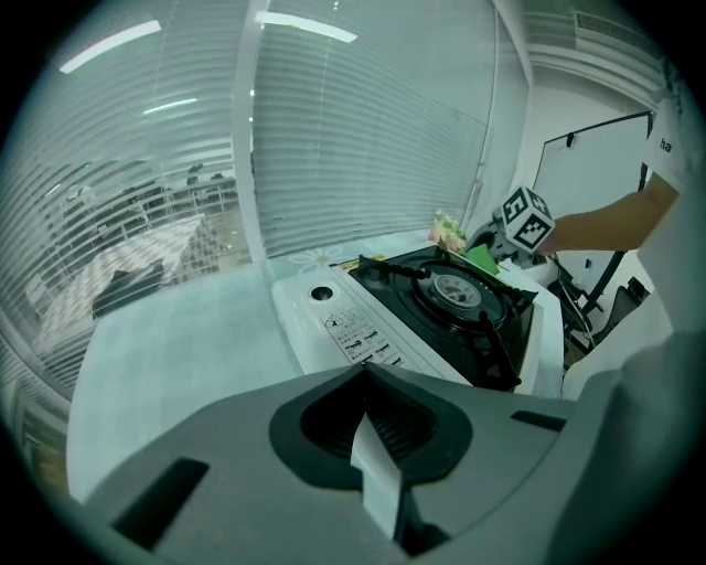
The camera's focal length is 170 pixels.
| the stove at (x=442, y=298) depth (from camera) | 7 in |
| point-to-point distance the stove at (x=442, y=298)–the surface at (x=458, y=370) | 4 in |
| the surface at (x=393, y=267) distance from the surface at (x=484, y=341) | 5 in |
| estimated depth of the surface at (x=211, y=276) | 12 in |
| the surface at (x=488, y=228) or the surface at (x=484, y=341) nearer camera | the surface at (x=484, y=341) |
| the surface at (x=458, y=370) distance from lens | 4 in |
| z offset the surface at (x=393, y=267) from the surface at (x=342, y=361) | 3 in |
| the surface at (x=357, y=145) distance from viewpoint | 14 in |
